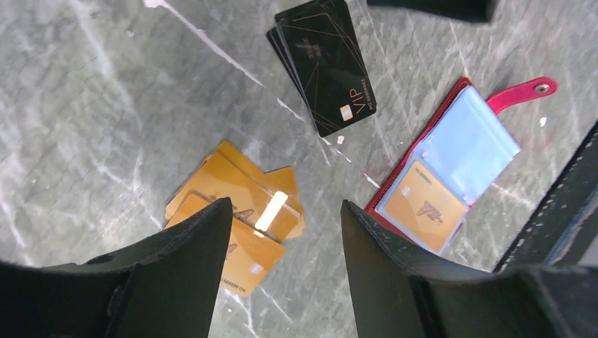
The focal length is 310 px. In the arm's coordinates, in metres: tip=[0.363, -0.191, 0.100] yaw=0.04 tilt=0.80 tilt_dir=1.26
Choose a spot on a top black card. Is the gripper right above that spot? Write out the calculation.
Top black card: pixel (314, 27)
Spot straight below the gripper: (253, 178)
Gap right in the picture ≈ 0.044 m
Gap up in the picture ≈ 0.109 m
Picture right, in the arm's axes = (cos(yaw), sin(yaw)) = (cos(0.04), sin(0.04)) = (0.999, 0.040)
Picture up, in the arm's axes = (-sin(yaw), cos(yaw)) = (-0.040, 0.999)
Move = gap right * picture right + gap up * picture up = 0.044 * (0.999, 0.040) + 0.109 * (-0.040, 0.999) = (0.040, 0.111) m
Goal = tip + move = (0.363, -0.191) + (0.040, 0.111) = (0.403, -0.080) m
Distance to move = sqrt(0.040^2 + 0.111^2) = 0.118 m
Lined up (within 0.02 m)? 0.118 >= 0.02, so no
